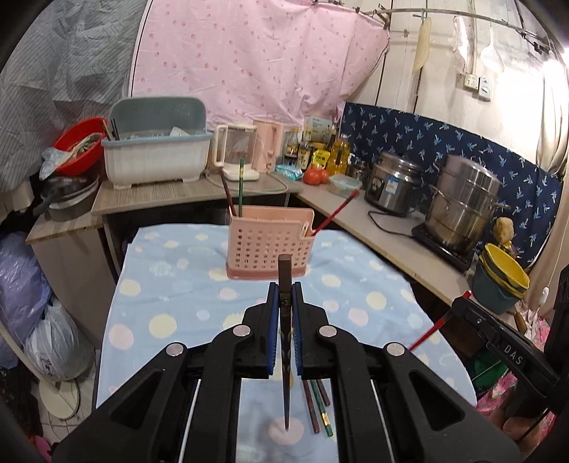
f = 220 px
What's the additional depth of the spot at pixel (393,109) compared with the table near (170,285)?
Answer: roughly 620 millimetres
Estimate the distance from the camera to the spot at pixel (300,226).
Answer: roughly 437 millimetres
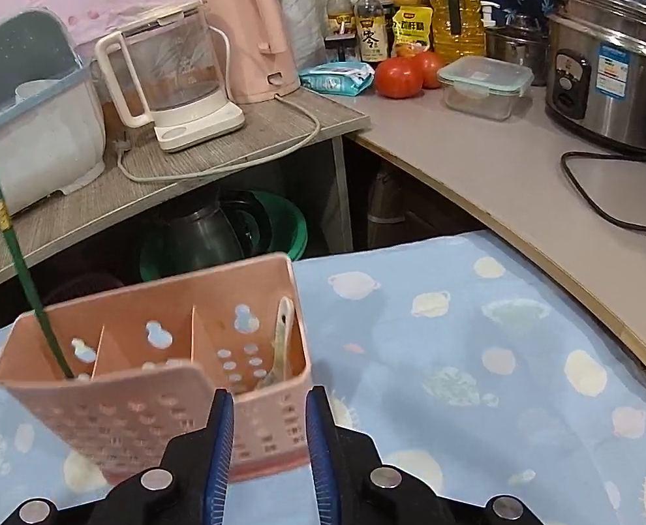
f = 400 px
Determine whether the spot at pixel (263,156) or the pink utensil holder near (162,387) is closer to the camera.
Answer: the pink utensil holder near (162,387)
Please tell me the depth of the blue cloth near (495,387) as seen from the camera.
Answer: roughly 295 millimetres
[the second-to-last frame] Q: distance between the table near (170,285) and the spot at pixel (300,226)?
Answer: roughly 292 millimetres
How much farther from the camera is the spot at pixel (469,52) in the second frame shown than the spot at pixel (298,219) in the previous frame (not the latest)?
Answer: 205 millimetres
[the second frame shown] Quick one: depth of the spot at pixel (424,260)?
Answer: roughly 427 millimetres
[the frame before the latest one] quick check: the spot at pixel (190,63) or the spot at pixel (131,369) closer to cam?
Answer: the spot at pixel (131,369)
